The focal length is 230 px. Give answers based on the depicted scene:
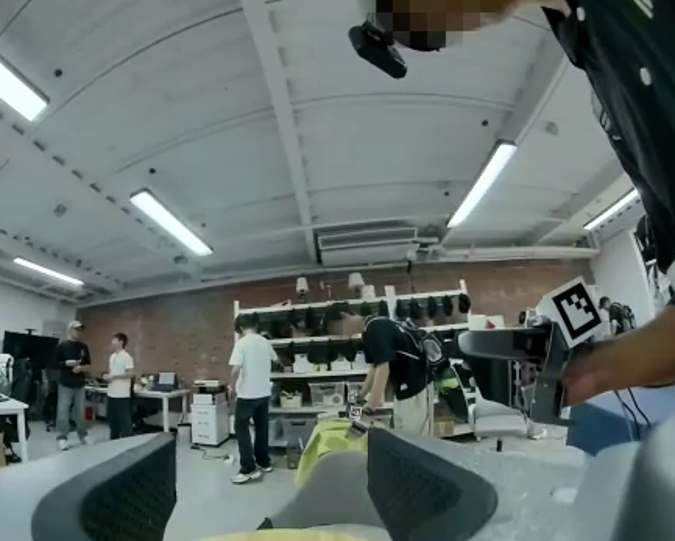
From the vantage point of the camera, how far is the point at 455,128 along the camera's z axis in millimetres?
2036

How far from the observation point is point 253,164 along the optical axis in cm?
209.3

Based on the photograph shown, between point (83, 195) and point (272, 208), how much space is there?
2151mm

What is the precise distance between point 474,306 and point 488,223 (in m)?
1.280

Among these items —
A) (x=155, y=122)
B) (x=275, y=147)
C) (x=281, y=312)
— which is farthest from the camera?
(x=281, y=312)

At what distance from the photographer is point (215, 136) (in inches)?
67.10

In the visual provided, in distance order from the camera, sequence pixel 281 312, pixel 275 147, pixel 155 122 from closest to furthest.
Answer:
pixel 155 122 → pixel 275 147 → pixel 281 312

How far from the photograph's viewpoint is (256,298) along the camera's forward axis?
3.660m

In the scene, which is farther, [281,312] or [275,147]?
[281,312]

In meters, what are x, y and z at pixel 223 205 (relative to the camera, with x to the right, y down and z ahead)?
(-1.264, -0.796, 2.499)

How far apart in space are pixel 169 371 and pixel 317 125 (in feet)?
13.642

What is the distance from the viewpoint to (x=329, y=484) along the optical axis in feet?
2.124

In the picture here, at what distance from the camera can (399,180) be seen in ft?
8.642

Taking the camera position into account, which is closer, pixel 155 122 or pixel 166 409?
pixel 155 122

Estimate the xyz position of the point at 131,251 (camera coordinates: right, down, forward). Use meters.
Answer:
(-3.126, -0.427, 2.818)

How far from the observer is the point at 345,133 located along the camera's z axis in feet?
6.547

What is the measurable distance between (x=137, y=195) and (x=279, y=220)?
1733mm

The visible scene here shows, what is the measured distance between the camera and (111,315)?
3386 millimetres

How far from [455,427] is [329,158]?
3249 mm

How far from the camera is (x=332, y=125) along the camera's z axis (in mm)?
1902

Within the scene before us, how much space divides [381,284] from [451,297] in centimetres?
103.9

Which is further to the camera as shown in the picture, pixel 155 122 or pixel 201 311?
pixel 201 311

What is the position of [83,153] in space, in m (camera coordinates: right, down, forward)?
(-2.095, -1.182, 1.266)
